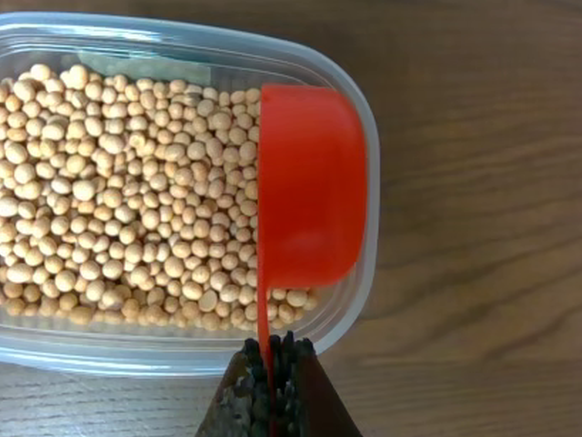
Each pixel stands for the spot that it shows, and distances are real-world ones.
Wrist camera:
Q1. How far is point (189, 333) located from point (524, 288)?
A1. about 18.8 cm

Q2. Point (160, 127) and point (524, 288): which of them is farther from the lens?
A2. point (524, 288)

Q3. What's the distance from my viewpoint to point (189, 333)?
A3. about 16.4 cm

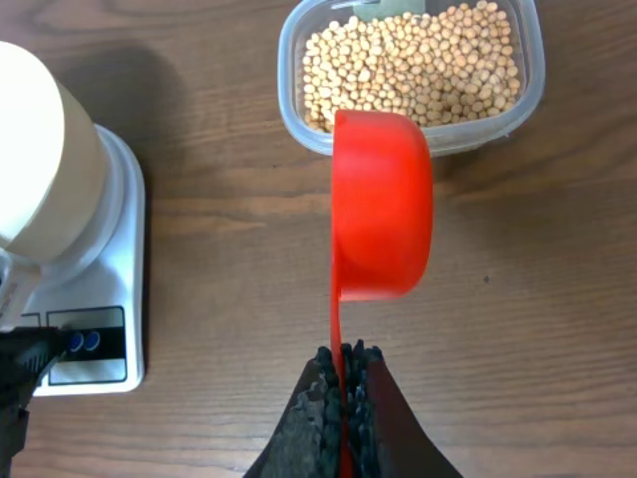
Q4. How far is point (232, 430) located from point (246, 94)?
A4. about 26.3 cm

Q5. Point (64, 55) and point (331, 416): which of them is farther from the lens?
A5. point (64, 55)

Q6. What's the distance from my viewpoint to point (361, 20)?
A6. about 29.2 cm

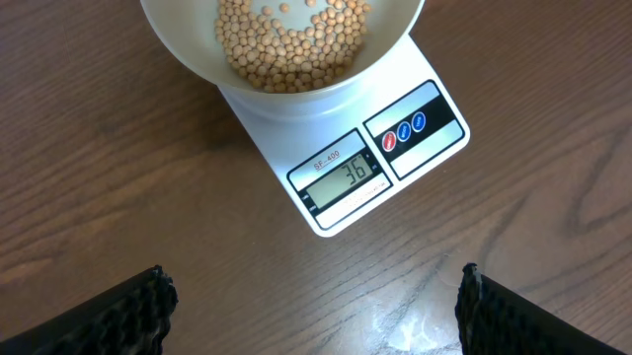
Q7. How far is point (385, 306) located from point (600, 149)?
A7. about 23.0 cm

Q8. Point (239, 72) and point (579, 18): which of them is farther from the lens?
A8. point (579, 18)

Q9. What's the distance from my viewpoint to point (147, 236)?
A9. about 26.7 cm

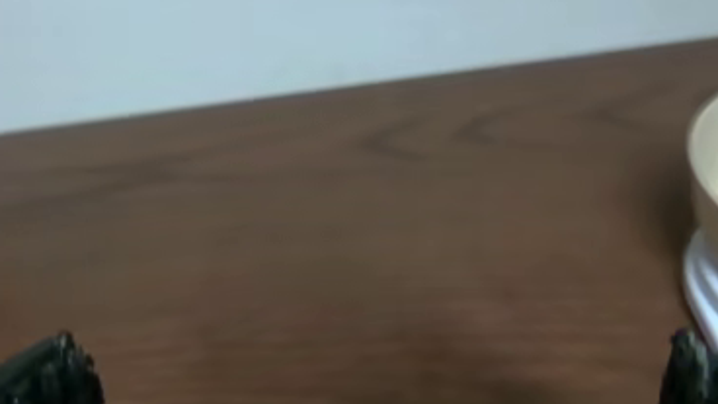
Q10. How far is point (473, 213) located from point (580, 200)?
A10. about 7.9 cm

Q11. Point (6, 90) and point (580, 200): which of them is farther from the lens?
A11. point (6, 90)

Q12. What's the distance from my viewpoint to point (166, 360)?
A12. about 41.6 cm

